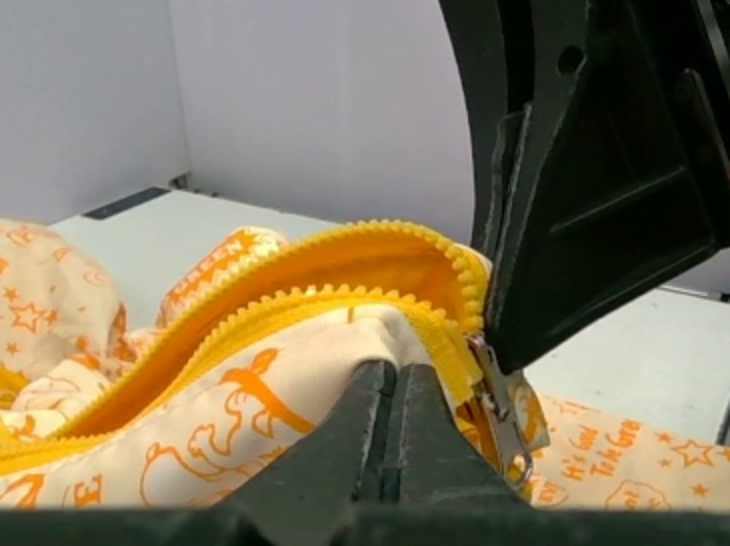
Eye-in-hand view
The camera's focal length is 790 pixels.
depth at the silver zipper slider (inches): 7.0
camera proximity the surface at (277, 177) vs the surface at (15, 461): surface at (15, 461)
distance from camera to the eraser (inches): not visible
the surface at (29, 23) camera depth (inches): 31.7
